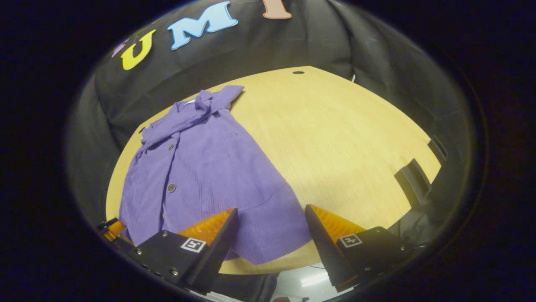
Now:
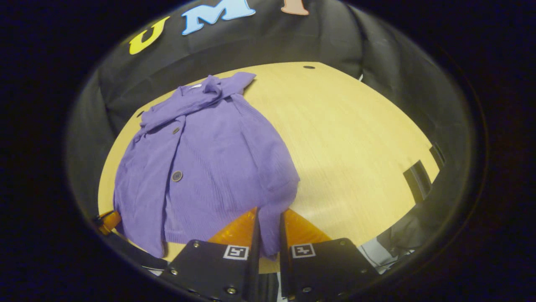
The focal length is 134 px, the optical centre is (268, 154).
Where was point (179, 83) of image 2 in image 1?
[176, 98]
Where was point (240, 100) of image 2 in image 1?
[226, 115]
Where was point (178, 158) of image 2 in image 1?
[172, 172]
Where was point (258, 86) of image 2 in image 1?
[246, 98]
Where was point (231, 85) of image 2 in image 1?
[219, 100]
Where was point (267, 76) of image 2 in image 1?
[256, 86]
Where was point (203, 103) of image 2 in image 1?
[194, 120]
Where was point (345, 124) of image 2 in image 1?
[327, 129]
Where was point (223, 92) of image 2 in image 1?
[211, 108]
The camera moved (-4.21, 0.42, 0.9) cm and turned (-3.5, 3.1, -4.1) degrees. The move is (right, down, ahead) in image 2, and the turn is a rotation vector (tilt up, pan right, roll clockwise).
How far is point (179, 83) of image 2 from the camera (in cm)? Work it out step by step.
Match in image 1: (176, 98)
Lens distortion: too large to triangulate
Estimated depth ≈ 49.6 cm
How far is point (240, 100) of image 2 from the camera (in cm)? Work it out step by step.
Match in image 1: (226, 115)
Lens distortion: too large to triangulate
Estimated depth ≈ 25.5 cm
